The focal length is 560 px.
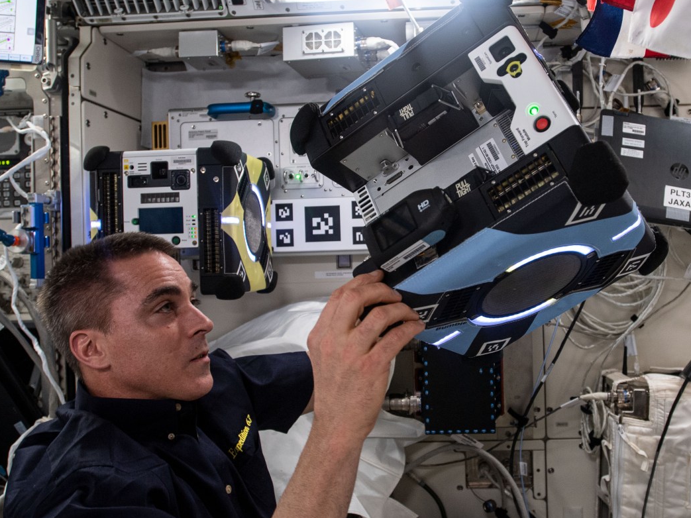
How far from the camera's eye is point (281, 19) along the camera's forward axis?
2520mm

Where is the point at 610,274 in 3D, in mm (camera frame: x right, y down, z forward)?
(577, 33, 1131)

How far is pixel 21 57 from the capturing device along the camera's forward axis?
2545mm

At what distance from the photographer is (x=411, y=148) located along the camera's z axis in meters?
1.07

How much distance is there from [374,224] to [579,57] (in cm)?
184

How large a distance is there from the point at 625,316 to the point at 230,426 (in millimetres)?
1781

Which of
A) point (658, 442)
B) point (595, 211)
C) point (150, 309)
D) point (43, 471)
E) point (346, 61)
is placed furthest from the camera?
point (346, 61)

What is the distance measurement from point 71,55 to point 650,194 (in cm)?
261

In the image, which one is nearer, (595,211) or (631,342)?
(595,211)

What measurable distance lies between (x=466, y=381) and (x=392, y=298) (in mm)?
1372

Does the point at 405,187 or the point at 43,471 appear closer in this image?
the point at 405,187

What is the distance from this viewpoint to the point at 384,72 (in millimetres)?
1089

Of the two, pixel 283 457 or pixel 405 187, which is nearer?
pixel 405 187

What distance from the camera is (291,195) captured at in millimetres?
2766

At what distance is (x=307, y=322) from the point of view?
8.22ft

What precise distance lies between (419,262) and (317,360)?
0.97 ft

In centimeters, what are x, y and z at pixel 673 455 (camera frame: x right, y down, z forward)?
(130, 77, 204)

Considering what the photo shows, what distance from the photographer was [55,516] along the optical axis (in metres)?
1.24

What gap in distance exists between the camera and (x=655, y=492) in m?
2.07

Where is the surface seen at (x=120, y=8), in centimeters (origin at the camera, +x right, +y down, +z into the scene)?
(-97, -111, 263)

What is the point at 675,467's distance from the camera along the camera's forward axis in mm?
2035

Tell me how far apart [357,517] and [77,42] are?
2472mm

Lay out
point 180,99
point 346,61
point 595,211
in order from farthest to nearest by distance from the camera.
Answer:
1. point 180,99
2. point 346,61
3. point 595,211
